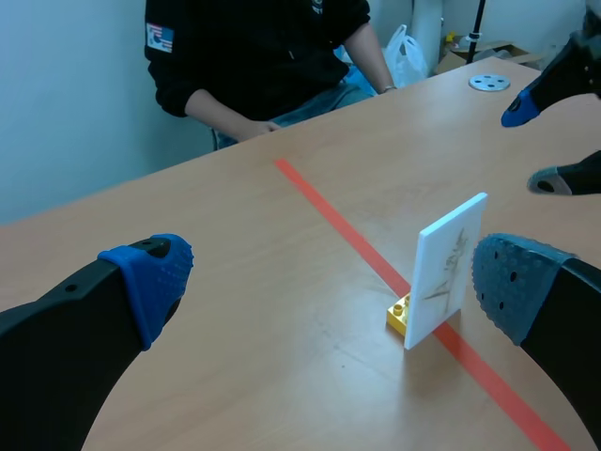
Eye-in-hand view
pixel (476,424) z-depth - 29.7 cm
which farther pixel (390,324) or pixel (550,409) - Pixel (390,324)
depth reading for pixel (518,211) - 46.5 cm
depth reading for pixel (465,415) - 30.2 cm
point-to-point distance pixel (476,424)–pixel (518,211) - 28.1 cm
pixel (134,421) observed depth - 32.4 cm
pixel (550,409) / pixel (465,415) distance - 6.9 cm
